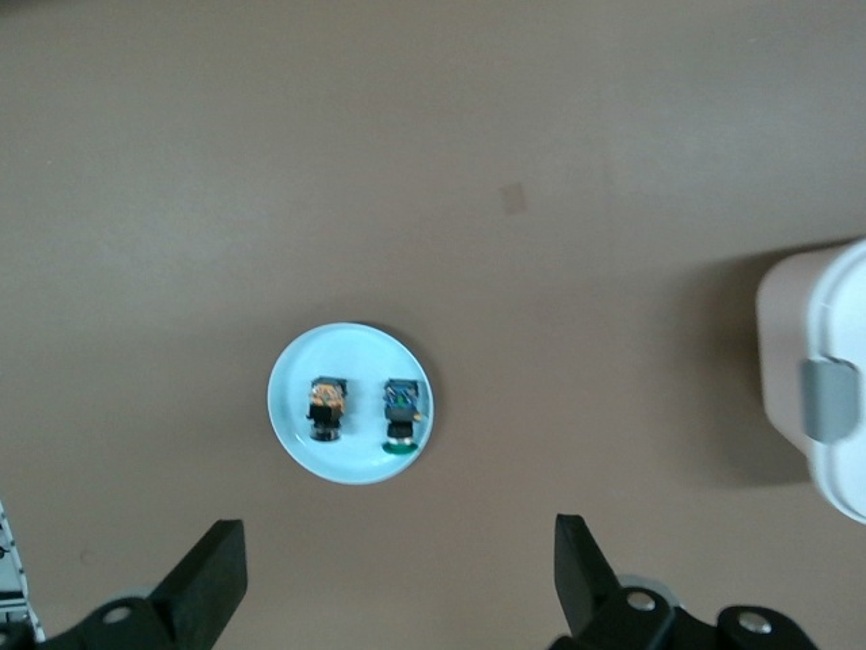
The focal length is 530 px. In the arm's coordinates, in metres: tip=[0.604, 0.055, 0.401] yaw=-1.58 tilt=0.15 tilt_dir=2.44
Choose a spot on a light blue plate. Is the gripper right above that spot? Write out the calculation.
Light blue plate: pixel (356, 352)
Where the gripper would land: (464, 311)
Error right in the image ≈ -0.120 m
Error up in the image ≈ -0.045 m
Image right, in the arm's axes = (cos(yaw), sin(yaw)) = (cos(-1.58), sin(-1.58)) = (-0.009, -1.000)
Image up, in the arm's axes = (-sin(yaw), cos(yaw)) = (1.000, -0.009)
Move = error right × image right + error up × image up = -0.120 × (-0.009, -1.000) + (-0.045) × (1.000, -0.009) = (-0.044, 0.120) m
Goal = tip + move = (0.604, 0.055) + (-0.044, 0.120) = (0.560, 0.175) m
Length of the move = √((-0.044)² + 0.120²) = 0.128 m
Lined up (within 0.02 m)? 0.128 ≥ 0.02, so no
